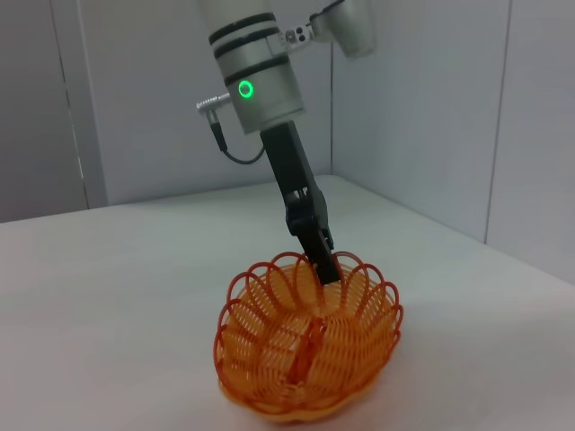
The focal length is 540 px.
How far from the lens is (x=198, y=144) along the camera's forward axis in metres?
0.903

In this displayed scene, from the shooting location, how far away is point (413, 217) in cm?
75.9

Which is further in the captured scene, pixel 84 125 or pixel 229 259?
pixel 84 125

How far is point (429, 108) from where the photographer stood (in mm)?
716

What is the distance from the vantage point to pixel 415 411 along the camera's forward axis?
0.377 meters

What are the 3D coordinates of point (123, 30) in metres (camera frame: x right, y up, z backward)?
(-0.250, 0.276, -0.809)

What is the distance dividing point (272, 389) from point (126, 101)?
1.981 feet

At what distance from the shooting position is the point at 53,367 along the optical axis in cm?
44.1

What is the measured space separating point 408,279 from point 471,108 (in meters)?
0.225

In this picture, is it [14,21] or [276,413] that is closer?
[276,413]

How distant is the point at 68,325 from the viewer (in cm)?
50.5

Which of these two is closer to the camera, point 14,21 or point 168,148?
point 168,148

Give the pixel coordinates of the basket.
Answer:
[305,351]

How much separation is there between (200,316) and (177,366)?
0.265 feet

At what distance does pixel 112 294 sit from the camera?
22.10 inches

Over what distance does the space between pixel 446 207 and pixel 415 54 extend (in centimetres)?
20.8

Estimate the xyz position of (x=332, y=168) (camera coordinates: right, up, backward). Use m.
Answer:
(0.074, 0.091, -1.008)

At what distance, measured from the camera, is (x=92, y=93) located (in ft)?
2.686
